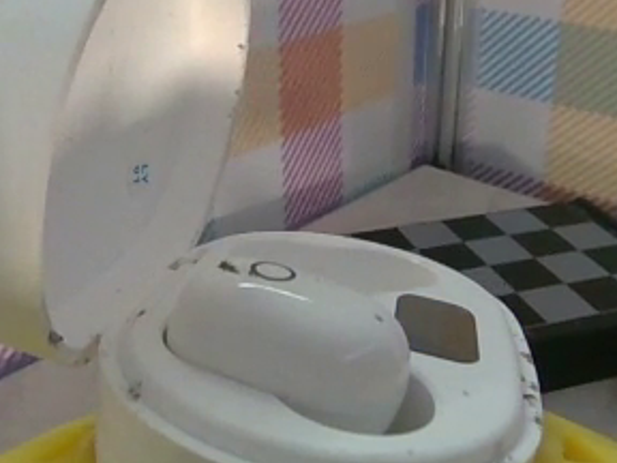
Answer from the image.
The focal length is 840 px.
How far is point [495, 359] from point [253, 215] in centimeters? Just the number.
69.3
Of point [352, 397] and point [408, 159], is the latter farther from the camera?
Yes.
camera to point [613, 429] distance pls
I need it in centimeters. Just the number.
53.0
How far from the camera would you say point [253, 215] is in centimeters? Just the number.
76.7
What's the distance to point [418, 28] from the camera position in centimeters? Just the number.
89.0
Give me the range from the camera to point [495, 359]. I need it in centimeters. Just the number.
7.8
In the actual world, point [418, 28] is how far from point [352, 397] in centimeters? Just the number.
86.3
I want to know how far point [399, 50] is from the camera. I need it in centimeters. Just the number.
87.6
